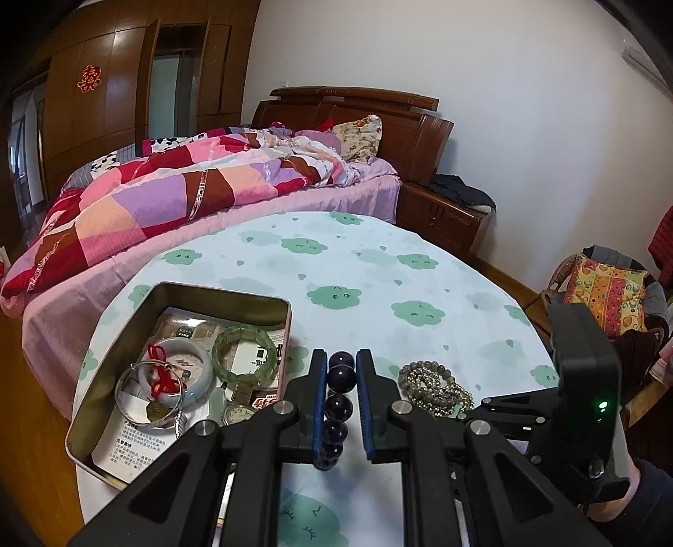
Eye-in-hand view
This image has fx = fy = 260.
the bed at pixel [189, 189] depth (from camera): 70.7cm
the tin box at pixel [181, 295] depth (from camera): 23.6cm
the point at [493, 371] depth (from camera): 25.0cm
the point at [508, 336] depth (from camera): 29.2cm
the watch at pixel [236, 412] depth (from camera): 17.2cm
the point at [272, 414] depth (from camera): 7.4cm
